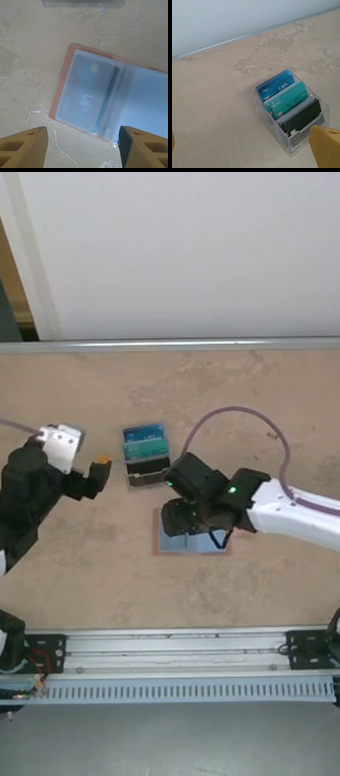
(1) Along the gripper's pointing direction, would the teal card @ [291, 98] lie beyond a 3 inches advance? Yes or no?
Solution: yes
(2) How far into the scene is the dark card @ [302, 117], counting from the camera? In inches, please. Leave out the unit.
Solution: 9.5
(3) how far sideways is the blue card @ [277, 84] from the tool tip
In inches, please.
Solution: 2.9 right
(4) From the wrist camera, does the teal card @ [291, 98] show up left or right of the gripper?
Solution: right
